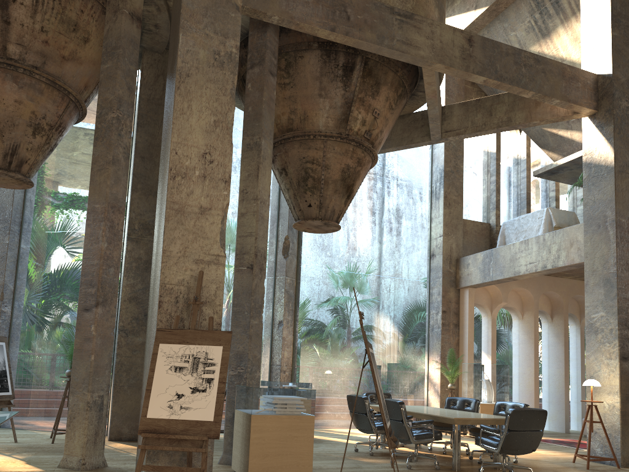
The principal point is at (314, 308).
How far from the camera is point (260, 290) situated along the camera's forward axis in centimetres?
716

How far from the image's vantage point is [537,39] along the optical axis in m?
11.7

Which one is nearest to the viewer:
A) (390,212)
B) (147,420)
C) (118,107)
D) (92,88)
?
(147,420)

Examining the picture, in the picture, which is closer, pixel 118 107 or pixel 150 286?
pixel 150 286

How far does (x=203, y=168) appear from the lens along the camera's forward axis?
544cm

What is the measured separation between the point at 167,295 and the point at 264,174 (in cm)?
278

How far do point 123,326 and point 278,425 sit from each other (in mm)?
3962

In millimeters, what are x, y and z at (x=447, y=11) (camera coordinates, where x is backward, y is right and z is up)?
(-13403, 3302, 7387)

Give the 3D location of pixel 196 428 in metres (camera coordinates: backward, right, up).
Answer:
(-4.53, -0.99, -1.00)

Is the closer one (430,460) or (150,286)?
(150,286)

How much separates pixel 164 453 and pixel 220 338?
1245 millimetres

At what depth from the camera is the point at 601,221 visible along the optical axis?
8699mm

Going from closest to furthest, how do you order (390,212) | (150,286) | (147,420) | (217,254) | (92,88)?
(147,420) < (217,254) < (150,286) < (92,88) < (390,212)

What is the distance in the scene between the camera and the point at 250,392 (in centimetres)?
4650

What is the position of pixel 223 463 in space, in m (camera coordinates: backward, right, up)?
(-6.80, -1.14, -1.95)

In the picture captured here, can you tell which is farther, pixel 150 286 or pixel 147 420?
pixel 150 286

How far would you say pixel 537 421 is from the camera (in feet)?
21.6

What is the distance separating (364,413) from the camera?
8165mm

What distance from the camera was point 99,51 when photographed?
24.8 ft

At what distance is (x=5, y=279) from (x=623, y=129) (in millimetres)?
10745

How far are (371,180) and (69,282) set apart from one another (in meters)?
31.4

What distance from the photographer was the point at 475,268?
12.2 metres

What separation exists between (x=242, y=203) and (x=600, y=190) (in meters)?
5.84
